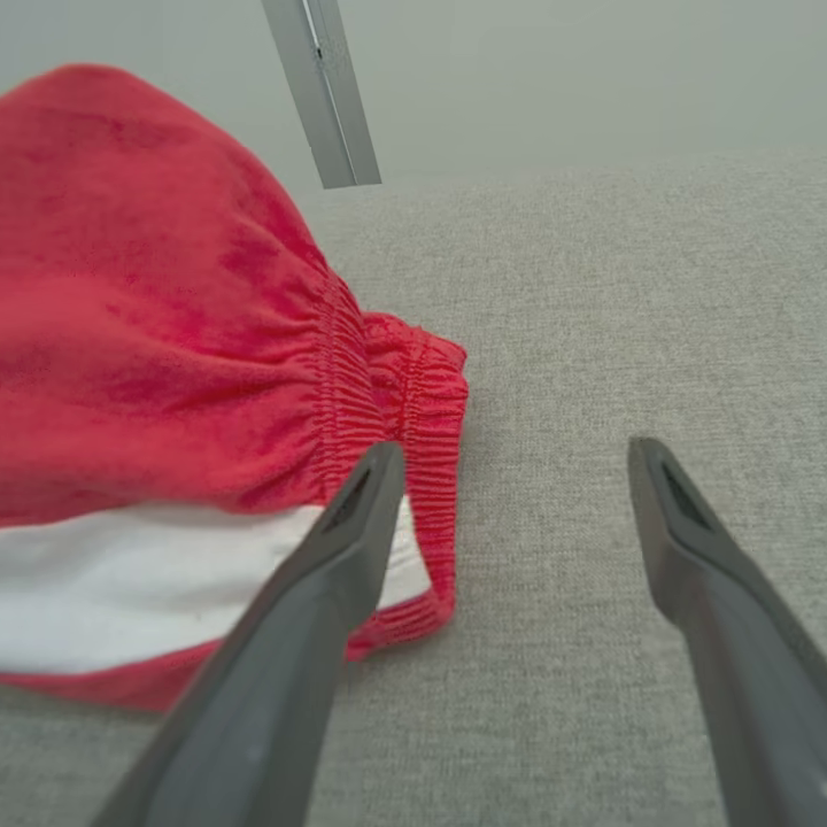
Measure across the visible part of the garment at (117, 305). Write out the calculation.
True size ~ 13.1 cm
Opposite edges: (92, 699), (132, 77)
Size in pixels = sqrt((132 - 92)**2 + (699 - 77)**2) = 623 px
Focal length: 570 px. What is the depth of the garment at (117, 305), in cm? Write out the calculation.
Distance from the camera = focal length * true size / size in pixels = 570 * 13.1 / 623 = 12.0 cm
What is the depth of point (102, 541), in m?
0.114
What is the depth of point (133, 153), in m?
0.119
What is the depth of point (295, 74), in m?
0.588
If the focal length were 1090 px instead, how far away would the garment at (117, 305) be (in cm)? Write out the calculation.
Distance from the camera = focal length * true size / size in pixels = 1090 * 13.1 / 623 = 22.9 cm
